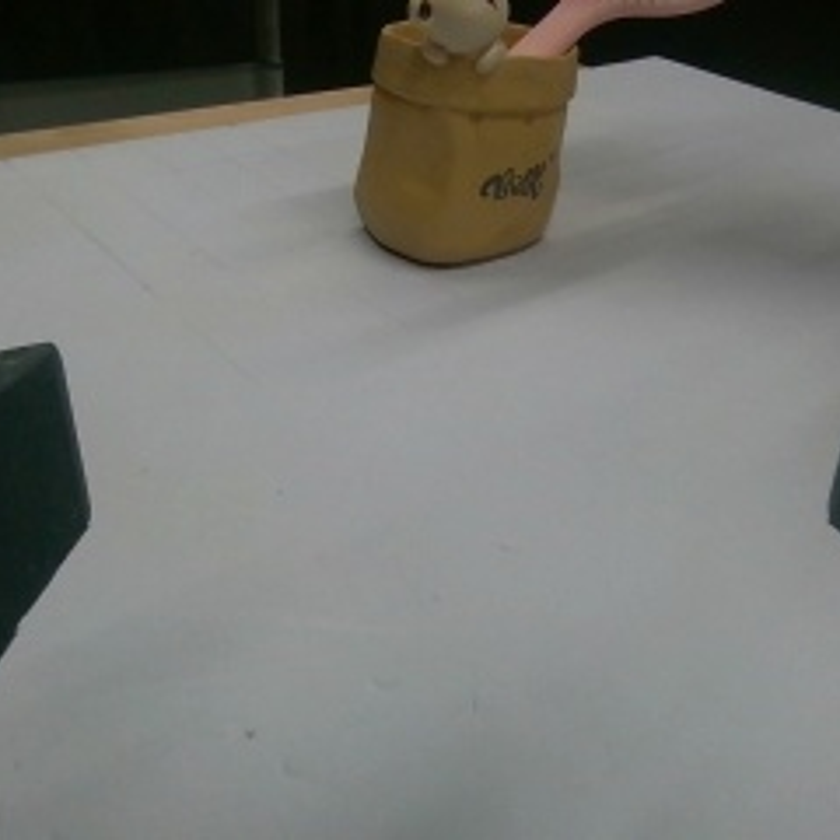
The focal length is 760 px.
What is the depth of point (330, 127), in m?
0.436
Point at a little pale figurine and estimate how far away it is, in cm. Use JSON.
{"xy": [467, 40], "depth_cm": 24.9}
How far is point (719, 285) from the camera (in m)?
0.311
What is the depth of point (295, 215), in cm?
33.3
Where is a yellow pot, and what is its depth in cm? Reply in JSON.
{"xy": [460, 169], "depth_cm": 27.7}
